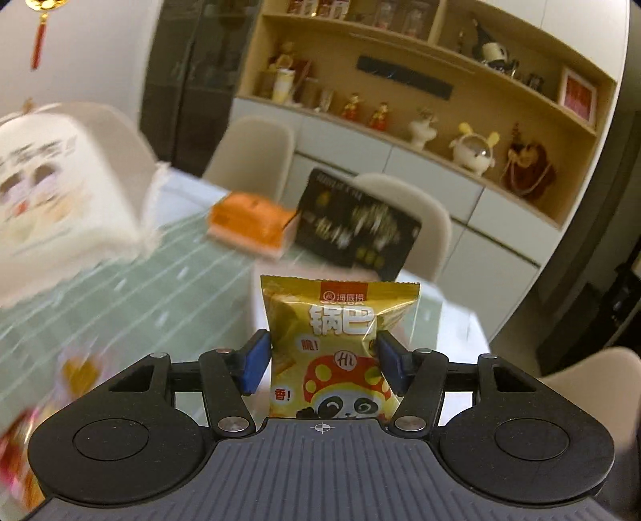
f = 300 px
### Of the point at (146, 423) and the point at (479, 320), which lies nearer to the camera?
That's the point at (146, 423).

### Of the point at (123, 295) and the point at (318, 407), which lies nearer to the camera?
That's the point at (318, 407).

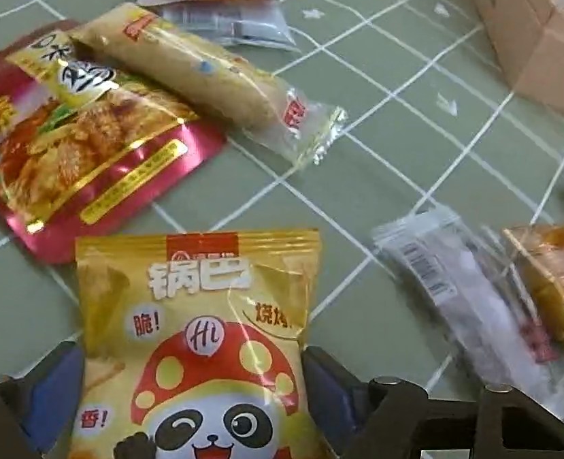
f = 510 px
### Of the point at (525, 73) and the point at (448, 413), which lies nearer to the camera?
That's the point at (448, 413).

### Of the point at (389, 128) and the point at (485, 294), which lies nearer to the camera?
That's the point at (485, 294).

